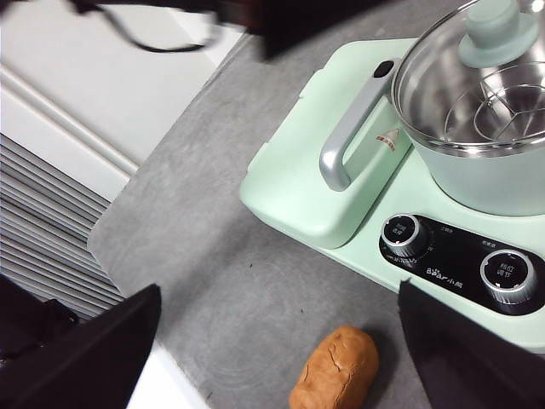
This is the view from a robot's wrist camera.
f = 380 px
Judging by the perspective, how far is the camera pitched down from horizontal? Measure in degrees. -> 40
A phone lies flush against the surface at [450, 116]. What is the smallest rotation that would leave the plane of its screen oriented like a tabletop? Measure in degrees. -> 42
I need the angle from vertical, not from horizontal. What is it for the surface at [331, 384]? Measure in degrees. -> 77
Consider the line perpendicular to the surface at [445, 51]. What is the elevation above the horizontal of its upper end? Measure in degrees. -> 58
